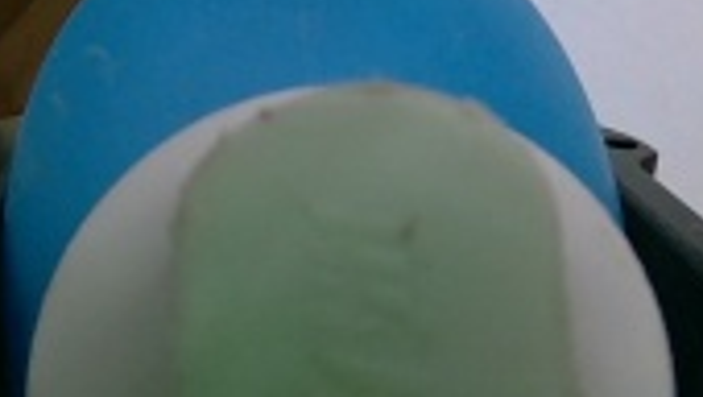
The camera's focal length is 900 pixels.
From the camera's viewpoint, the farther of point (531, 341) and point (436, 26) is point (436, 26).
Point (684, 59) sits 446 mm from the camera.
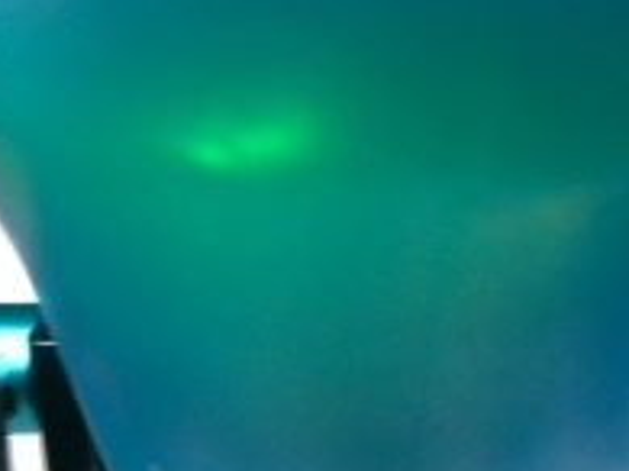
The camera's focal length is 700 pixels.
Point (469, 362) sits 52 mm from the camera.
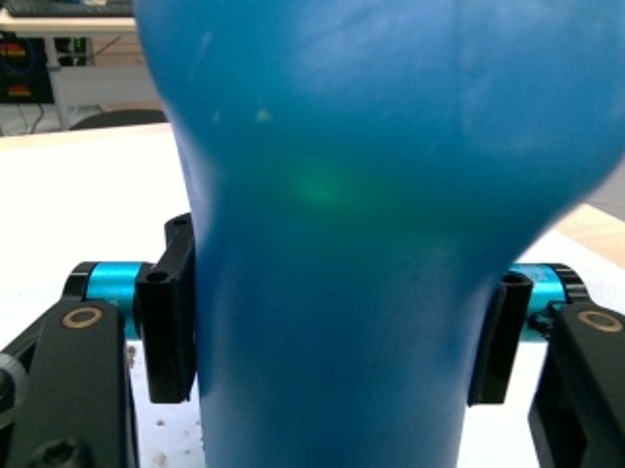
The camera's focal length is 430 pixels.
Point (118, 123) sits 990 mm from the camera.
